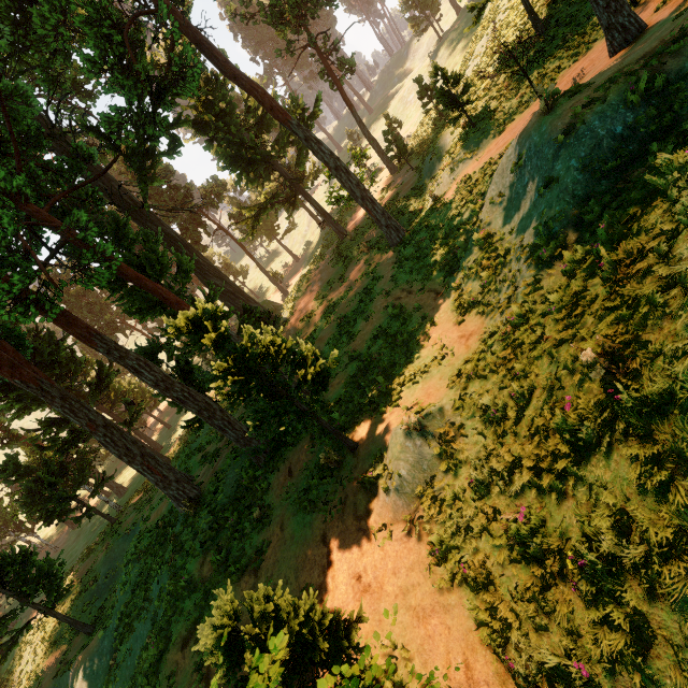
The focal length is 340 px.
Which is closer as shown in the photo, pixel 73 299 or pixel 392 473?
pixel 392 473

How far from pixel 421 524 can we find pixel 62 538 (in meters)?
50.3

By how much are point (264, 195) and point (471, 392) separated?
109 feet

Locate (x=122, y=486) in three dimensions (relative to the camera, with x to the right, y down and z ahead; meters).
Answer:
(-22.91, 14.70, 35.50)

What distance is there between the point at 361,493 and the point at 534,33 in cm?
2361

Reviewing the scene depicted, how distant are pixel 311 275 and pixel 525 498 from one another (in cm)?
2692

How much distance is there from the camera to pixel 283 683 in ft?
15.5

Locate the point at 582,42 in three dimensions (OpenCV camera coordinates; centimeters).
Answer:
(954, -1209, 1379)

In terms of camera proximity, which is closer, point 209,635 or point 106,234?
point 209,635

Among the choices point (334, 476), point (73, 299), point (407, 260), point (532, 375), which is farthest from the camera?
point (73, 299)

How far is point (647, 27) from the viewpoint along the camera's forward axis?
962cm

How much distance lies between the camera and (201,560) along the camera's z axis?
11898 millimetres

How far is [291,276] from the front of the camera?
171 feet

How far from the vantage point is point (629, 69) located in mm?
7684

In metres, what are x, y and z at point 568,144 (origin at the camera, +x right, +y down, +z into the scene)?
(5.20, -4.63, 7.99)

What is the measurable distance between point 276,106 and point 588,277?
1795 cm

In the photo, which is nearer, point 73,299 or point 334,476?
point 334,476

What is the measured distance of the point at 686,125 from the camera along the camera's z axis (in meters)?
6.28

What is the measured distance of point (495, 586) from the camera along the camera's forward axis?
553 cm

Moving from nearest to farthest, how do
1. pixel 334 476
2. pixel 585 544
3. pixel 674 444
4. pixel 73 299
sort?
pixel 674 444, pixel 585 544, pixel 334 476, pixel 73 299

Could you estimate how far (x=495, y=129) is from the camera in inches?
653

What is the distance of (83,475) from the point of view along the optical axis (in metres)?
26.3

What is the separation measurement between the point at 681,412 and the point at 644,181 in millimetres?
4899
